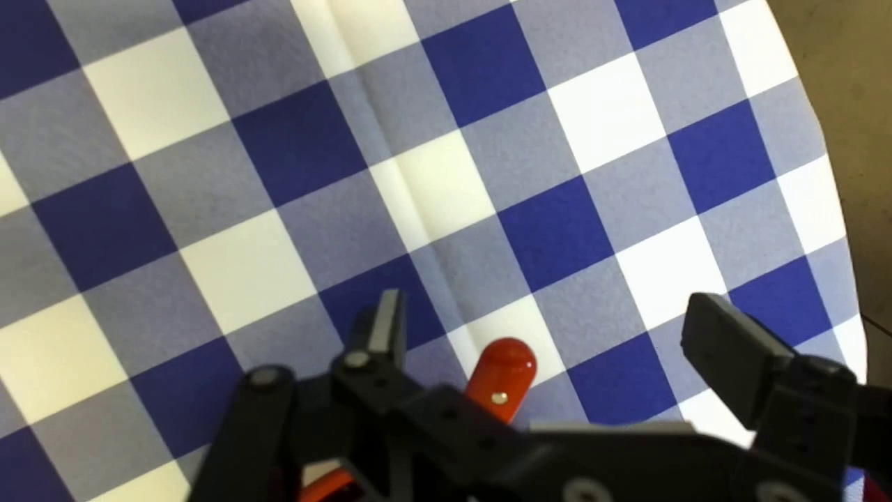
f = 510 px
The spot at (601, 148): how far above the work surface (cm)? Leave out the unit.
0.0

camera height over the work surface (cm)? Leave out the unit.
23.1

